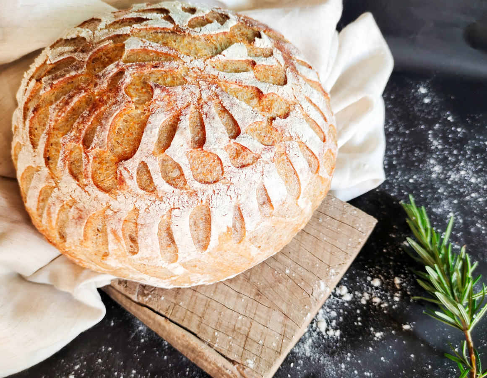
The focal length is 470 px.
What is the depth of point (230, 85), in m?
0.276
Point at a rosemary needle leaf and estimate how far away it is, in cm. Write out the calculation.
Position in the image: (427, 299)
Opposite edges: (411, 296), (441, 302)
Size in pixels = sqrt((441 - 411)^2 + (302 - 296)^2) = 31 px
Physical size ≈ 2.2 cm
Depth = focal length * physical size / size in pixels = 470 * 2.2 / 31 = 33.4 cm
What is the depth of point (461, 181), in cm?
44.9
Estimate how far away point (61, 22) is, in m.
0.333
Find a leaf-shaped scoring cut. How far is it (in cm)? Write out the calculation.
Position in the image: (62, 131)
Opposite edges: (45, 165), (88, 93)
Size in pixels = sqrt((88 - 45)^2 + (165 - 93)^2) = 84 px
Physical size ≈ 4.9 cm
Depth = focal length * physical size / size in pixels = 470 * 4.9 / 84 = 27.4 cm
